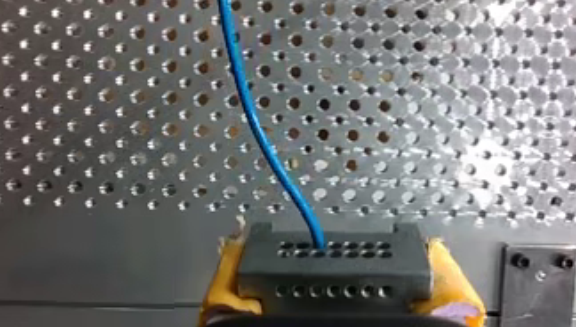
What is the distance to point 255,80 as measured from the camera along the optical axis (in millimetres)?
352

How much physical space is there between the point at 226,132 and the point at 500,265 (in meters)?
0.207

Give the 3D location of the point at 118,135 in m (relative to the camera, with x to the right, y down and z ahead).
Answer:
(-0.110, -0.018, 0.358)

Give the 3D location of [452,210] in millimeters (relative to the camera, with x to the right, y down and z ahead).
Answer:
(112, 32, 356)

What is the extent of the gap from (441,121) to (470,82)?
0.102 ft

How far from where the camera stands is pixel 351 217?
0.357m

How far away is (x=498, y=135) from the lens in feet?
1.150

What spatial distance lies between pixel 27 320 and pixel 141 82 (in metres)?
0.178

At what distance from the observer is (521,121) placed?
34.8cm

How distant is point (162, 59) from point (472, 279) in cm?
25.3

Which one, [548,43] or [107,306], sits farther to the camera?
[107,306]

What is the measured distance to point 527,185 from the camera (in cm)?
35.1

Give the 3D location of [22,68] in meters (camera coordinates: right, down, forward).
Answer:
(-0.168, -0.060, 0.357)

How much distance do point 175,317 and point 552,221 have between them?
26.4cm

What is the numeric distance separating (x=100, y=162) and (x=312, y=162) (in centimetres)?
13.8

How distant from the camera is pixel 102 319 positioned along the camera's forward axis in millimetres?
368

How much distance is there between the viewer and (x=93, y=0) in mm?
352

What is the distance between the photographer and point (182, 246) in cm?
36.3

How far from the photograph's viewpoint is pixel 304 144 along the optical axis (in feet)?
1.162
